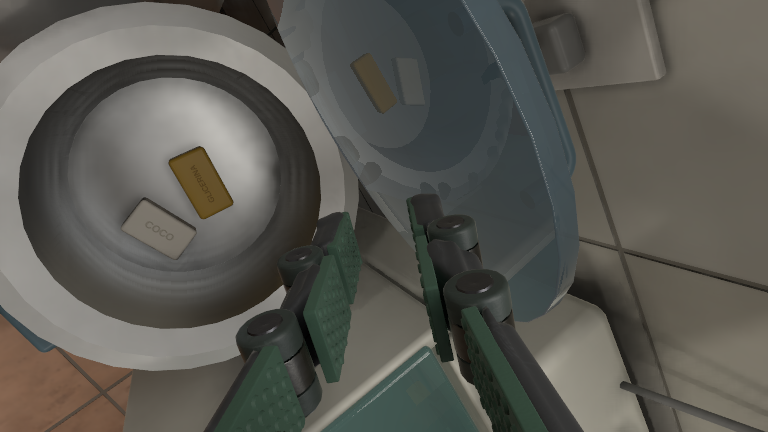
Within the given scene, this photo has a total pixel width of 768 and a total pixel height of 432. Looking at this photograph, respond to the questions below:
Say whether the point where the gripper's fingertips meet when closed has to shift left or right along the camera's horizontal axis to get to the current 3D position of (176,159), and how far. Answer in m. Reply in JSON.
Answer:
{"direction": "left", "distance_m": 0.300}

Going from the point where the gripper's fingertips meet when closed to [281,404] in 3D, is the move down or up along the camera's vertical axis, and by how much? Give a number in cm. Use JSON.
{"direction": "down", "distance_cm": 2.9}

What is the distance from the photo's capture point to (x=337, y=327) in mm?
135

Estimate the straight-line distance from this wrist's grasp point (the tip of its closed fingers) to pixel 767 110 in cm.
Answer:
22.5

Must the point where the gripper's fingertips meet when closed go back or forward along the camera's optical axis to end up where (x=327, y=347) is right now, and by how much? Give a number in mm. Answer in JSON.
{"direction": "back", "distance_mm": 48}

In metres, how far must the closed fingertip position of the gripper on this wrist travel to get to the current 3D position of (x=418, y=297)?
0.41

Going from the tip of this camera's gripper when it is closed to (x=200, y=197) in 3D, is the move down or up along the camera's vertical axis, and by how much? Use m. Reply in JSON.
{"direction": "up", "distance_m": 0.041}

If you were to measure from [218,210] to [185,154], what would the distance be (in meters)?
0.10

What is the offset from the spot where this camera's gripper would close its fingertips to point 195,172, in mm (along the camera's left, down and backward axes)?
(278, -78, -501)

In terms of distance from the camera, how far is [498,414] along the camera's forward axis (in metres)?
0.08

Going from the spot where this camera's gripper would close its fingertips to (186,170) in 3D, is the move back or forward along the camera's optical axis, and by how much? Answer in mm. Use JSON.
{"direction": "forward", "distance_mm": 495}

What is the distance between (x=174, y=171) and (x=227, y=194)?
80 millimetres

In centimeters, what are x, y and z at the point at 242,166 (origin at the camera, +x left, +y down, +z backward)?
(22.9, -8.0, -73.5)

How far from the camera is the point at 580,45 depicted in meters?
0.29

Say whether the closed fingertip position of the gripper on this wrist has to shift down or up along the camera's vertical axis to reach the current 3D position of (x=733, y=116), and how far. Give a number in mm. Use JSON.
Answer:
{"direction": "up", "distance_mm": 70}

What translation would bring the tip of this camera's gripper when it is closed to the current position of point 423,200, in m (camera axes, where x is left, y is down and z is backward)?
(-0.015, -0.020, -0.003)

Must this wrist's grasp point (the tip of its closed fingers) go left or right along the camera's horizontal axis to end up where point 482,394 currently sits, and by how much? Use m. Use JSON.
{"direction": "right", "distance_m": 0.022}

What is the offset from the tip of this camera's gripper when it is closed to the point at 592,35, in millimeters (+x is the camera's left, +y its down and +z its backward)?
(-133, -128, -118)

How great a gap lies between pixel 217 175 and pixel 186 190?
49 millimetres

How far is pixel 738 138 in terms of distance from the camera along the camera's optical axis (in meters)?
0.26
